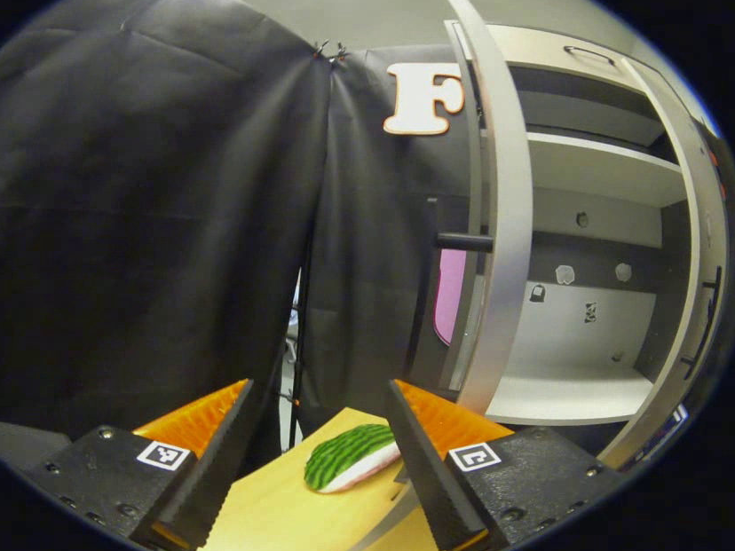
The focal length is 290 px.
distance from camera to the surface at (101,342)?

approx. 27 centimetres

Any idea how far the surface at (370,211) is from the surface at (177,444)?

approx. 61 centimetres

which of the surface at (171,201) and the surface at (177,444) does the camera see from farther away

the surface at (171,201)

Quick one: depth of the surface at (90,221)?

approx. 23 centimetres

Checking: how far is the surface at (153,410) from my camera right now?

approx. 35 centimetres

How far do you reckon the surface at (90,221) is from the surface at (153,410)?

approx. 38 centimetres

